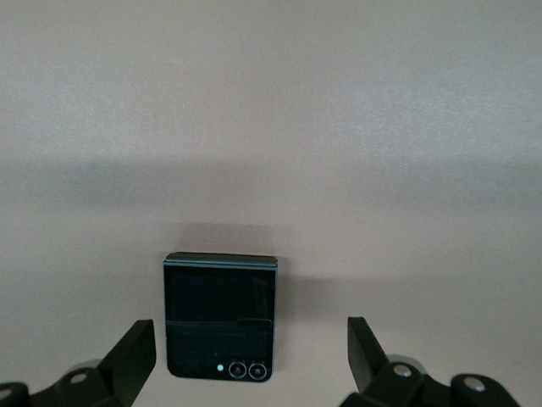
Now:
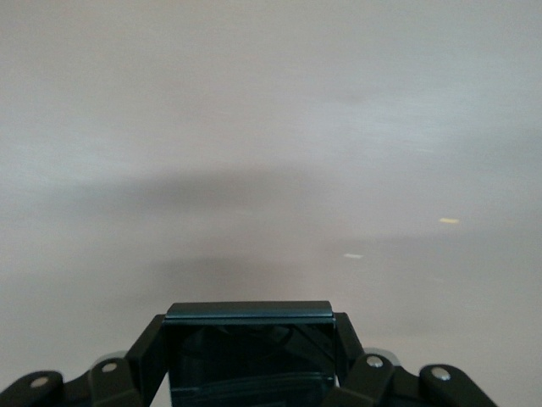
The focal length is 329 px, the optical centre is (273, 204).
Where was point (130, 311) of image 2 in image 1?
[488, 275]
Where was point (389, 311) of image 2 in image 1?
out of view
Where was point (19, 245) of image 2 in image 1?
[355, 165]
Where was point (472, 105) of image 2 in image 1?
out of view
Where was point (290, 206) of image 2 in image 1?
out of view
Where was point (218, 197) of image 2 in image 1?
out of view
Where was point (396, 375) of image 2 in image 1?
on the gripper
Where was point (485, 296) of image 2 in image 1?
out of view
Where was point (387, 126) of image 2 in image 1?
out of view
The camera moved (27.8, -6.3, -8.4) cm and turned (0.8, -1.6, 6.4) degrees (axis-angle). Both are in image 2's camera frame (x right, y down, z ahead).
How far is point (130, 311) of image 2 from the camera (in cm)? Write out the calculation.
Match in image 1: (488, 275)
Lens distortion: small
With the camera's turn undone = (488, 275) rotated by (-0.8, 1.6, -6.4) degrees = (509, 256)
Disparity in x = 509 - 130 = 379 px
Pixels from centre = 509 - 273 = 236 px
Depth = (focal length * move right - pixels from centre * move ahead) / disparity = (329 * 27.8 - 236 * (-8.4)) / 379 = (9146.2 - (-1982.4)) / 379 = 11128.6 / 379 = 29.4 cm
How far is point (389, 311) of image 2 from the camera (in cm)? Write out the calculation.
Match in image 1: out of view, so can't triangulate
Depth ~ 27.9 cm
